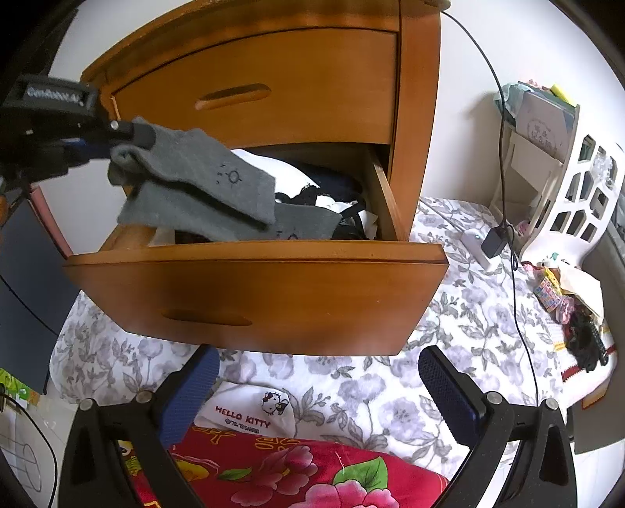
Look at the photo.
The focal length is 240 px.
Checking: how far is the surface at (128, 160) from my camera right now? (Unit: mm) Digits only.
112

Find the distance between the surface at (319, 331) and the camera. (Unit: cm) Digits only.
20.4

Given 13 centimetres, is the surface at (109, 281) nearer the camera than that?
no

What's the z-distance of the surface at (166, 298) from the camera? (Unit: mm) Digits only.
183

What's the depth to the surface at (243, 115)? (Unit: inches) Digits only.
9.2

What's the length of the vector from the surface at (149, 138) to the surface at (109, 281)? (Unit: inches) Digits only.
5.6

